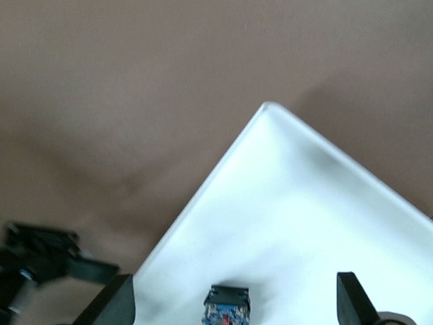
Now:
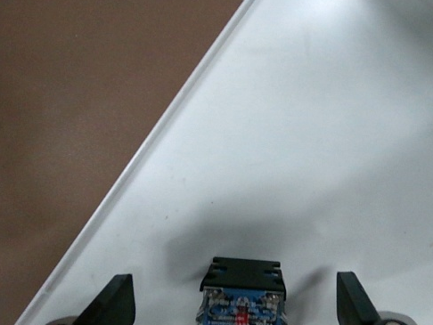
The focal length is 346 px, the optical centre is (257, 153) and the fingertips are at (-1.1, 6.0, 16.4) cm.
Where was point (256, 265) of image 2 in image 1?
[234, 291]
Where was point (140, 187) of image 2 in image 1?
[171, 246]
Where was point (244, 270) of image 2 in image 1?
[227, 294]
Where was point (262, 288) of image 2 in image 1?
[236, 304]
